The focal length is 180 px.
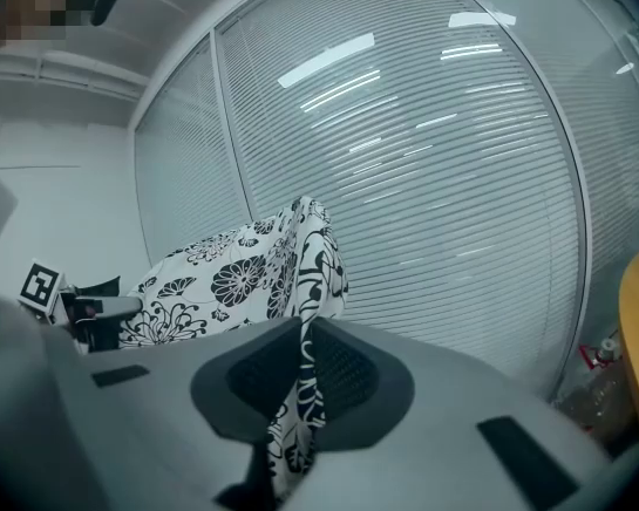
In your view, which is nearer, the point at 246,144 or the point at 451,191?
the point at 451,191

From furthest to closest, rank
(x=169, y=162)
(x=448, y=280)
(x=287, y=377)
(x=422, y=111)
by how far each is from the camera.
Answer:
(x=169, y=162), (x=448, y=280), (x=422, y=111), (x=287, y=377)

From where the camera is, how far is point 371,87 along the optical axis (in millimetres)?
348

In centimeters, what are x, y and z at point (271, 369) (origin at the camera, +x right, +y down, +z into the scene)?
(-2.3, 5.7, 7.9)

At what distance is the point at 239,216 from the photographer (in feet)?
2.019

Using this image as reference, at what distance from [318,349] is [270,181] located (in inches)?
21.49

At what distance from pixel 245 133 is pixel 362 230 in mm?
522

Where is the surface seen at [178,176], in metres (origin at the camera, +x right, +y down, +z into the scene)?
(-0.702, -0.378, 0.681)

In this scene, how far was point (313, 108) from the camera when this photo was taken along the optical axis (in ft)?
1.361

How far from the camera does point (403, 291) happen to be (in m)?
0.500

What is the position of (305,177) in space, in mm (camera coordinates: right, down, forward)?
(-41, -230, 489)

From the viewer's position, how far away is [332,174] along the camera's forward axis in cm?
46.2

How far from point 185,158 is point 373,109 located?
0.823m

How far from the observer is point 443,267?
1.459 ft

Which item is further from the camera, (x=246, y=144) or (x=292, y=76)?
(x=246, y=144)

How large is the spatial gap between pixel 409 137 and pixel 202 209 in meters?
0.827

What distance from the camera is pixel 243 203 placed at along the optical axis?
592 mm

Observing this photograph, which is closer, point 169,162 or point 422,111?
point 422,111

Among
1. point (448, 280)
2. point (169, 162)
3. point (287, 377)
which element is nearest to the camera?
point (287, 377)

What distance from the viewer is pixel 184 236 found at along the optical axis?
78.1cm

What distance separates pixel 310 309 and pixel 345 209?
415mm

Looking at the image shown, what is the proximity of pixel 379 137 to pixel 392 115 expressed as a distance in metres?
0.072

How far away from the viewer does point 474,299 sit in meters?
0.436
